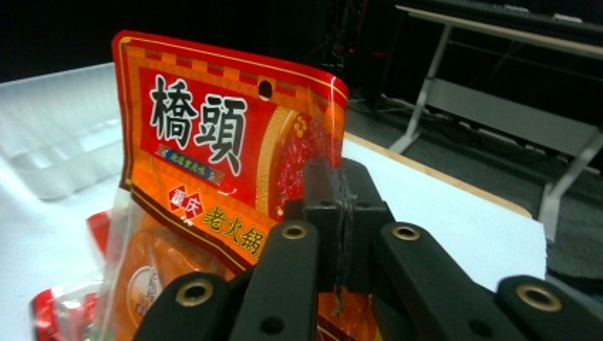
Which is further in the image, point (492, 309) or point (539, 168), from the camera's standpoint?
point (539, 168)

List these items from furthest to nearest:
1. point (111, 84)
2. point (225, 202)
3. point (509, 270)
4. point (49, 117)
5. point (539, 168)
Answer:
point (539, 168)
point (111, 84)
point (49, 117)
point (509, 270)
point (225, 202)

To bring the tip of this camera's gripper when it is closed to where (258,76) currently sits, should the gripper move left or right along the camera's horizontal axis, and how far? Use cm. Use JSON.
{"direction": "left", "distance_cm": 2.4}

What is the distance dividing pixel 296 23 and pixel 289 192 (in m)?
1.591

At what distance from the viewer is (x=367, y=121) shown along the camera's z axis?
1.941 metres

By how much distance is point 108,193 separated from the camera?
1.224 feet

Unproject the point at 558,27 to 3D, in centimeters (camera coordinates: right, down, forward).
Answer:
(70.2, -39.1, 83.5)

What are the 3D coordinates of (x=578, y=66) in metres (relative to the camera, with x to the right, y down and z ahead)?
(1.224, -0.463, 1.352)

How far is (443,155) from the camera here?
1710mm

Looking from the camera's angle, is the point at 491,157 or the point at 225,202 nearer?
the point at 225,202

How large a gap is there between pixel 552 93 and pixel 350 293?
6.053 feet

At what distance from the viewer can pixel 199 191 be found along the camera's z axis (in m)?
0.147

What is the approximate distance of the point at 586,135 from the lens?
1.315 meters

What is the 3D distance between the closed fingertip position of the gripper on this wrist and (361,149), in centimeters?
41.4

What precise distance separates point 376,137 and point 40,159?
1.614 meters

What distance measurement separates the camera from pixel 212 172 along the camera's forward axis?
0.141 metres

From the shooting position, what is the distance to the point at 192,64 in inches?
5.03

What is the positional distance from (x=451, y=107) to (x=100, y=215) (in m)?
1.665

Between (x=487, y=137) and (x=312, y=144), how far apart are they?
216.7 centimetres

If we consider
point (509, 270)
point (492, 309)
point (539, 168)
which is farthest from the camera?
point (539, 168)

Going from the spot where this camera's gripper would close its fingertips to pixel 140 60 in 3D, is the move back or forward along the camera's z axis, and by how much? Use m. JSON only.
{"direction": "forward", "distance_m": 0.032}

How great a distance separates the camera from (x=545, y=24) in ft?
2.782

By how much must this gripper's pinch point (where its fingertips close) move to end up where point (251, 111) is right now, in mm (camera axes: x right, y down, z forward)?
(-28, -31, 8)

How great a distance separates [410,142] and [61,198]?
1.662 m

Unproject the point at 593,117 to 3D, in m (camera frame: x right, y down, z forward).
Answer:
(1.332, -0.245, 1.393)

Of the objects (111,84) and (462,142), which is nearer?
(111,84)

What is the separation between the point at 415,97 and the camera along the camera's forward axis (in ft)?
6.709
